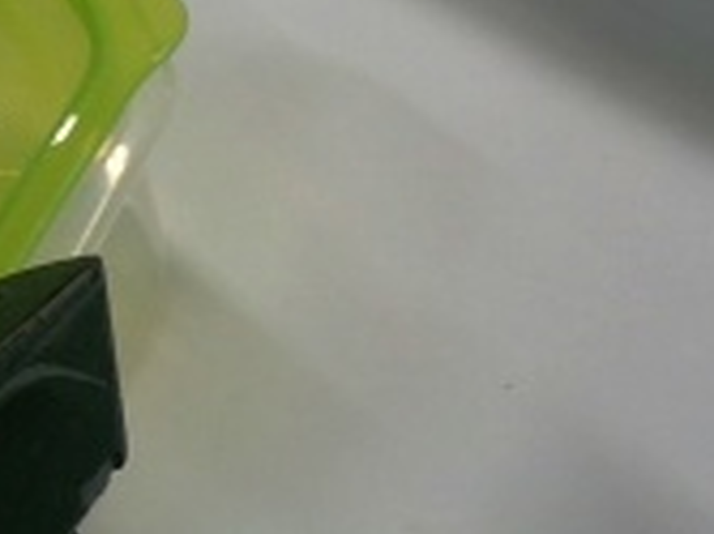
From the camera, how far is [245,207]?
19.2 centimetres

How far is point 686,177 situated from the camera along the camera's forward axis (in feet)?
0.58

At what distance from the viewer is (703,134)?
0.18 metres

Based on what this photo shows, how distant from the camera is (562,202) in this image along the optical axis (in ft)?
0.59

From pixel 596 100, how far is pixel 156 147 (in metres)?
0.09

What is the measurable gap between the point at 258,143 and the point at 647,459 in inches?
4.02

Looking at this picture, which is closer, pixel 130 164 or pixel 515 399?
pixel 515 399

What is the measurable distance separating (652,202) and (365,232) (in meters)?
0.06

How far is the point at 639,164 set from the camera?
18.1cm

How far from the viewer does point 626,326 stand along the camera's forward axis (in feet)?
0.54

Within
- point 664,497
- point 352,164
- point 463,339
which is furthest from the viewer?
point 352,164

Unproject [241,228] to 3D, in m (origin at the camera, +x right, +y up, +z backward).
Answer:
(-0.022, 0.008, -0.190)

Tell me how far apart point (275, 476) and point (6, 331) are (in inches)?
3.61

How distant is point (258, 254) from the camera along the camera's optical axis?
0.610ft

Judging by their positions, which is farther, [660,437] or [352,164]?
[352,164]

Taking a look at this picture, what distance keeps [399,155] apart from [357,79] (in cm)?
2.4

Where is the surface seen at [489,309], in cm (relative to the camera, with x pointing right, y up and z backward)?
(2.5, -0.8, -17.1)

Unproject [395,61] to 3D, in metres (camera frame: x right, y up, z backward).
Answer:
(0.009, 0.045, -0.204)

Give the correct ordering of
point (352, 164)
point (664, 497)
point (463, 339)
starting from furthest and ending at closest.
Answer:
point (352, 164), point (463, 339), point (664, 497)

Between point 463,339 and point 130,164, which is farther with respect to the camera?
point 130,164

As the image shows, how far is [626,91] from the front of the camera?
190 mm

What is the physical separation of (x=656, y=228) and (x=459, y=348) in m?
0.04

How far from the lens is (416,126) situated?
0.640 feet
